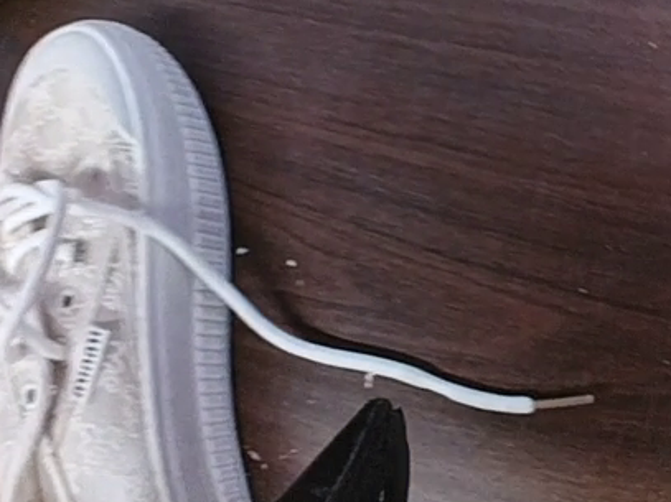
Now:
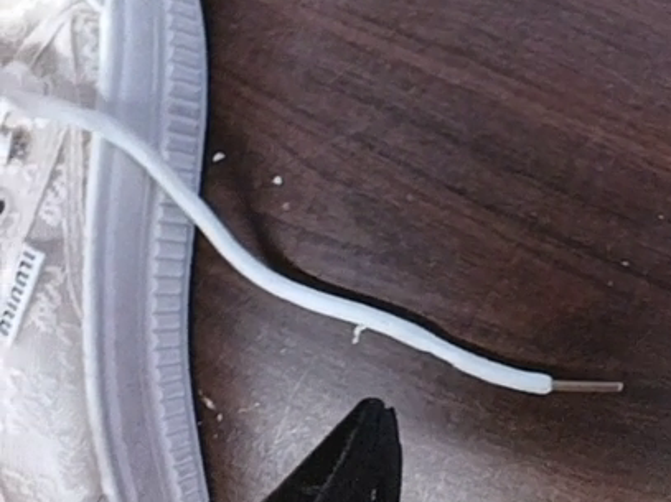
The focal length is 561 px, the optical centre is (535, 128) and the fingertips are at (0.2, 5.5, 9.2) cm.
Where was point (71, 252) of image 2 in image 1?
[129, 329]
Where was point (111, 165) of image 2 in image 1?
[155, 259]
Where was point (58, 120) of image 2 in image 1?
[109, 228]
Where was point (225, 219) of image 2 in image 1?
[252, 298]
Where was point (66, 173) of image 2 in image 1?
[120, 269]
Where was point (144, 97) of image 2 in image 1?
[176, 207]
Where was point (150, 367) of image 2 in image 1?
[200, 424]
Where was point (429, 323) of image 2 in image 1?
[425, 363]
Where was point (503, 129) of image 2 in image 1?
[464, 195]
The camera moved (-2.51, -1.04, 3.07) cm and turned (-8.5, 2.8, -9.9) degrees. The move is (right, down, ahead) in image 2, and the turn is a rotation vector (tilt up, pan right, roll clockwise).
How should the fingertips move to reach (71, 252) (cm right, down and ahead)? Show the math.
In image 1: (129, 329)
Lens distortion: too large to triangulate
Depth: about 9.6 cm
Right of the camera: about -10.8 cm
Down from the camera: about 2.9 cm
From the fingertips = (right, down, depth) - fingertips = (-10.8, 2.9, 9.6) - (0.2, 5.5, 9.2) = (-11.0, -2.6, 0.4) cm
If I closed now, would that point be between the fingertips? no
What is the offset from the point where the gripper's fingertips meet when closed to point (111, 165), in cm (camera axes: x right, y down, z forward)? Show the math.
In image 1: (155, 259)
Lens distortion: too large to triangulate
Depth: about 10.9 cm
Right of the camera: about -10.4 cm
Down from the camera: about 0.9 cm
From the fingertips = (right, down, depth) - fingertips = (-10.4, 0.9, 10.9) - (0.2, 5.5, 9.2) = (-10.6, -4.6, 1.7) cm
If I closed now, would that point be between the fingertips? no
